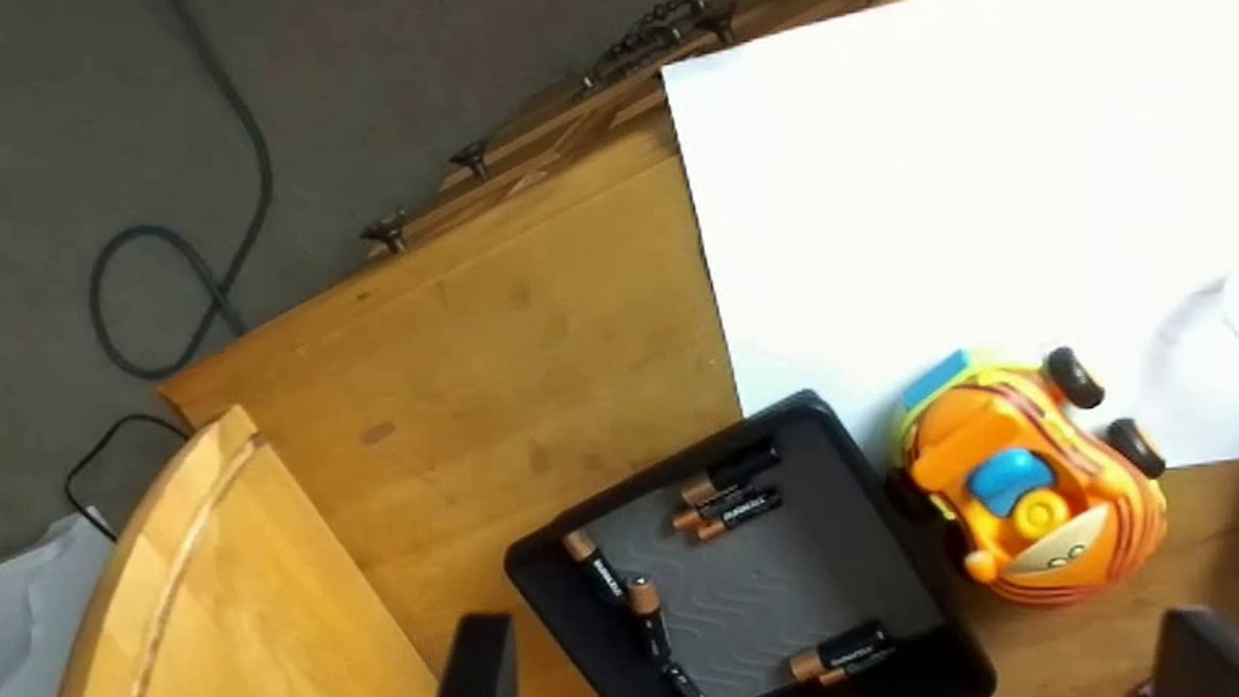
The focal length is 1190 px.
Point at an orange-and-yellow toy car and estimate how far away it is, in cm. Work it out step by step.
Pixel: (1047, 493)
Edges: (935, 368), (1118, 579)
Apparent span = sqrt((1118 - 935)^2 + (579 - 368)^2) = 279 px
Real span ≈ 11.5 cm
Depth = focal length * real span / apparent span = 1190 * 11.5 / 279 = 49.1 cm
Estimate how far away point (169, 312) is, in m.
1.519
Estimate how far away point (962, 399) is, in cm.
48.1
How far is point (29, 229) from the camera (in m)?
1.497
